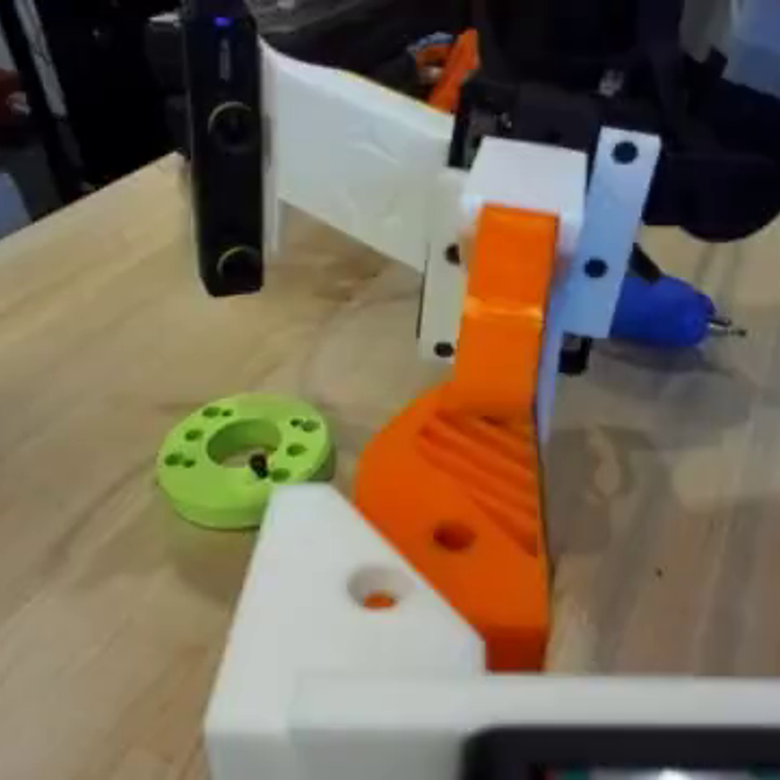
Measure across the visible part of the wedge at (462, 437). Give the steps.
Real size ≈ 3.7 cm
Edges: (374, 435), (537, 439)
Size in the image = sqrt((537 - 374)^2 + (439 - 435)^2) = 163 px
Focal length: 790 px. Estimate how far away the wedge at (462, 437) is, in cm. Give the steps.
Distance from the camera = focal length * real size / size in the image = 790 * 3.7 / 163 = 17.9 cm
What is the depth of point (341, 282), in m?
0.58
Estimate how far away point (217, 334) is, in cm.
52.5
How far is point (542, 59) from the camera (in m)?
0.33
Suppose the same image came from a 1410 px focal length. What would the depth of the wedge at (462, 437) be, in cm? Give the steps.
Distance from the camera = focal length * real size / size in the image = 1410 * 3.7 / 163 = 32.0 cm
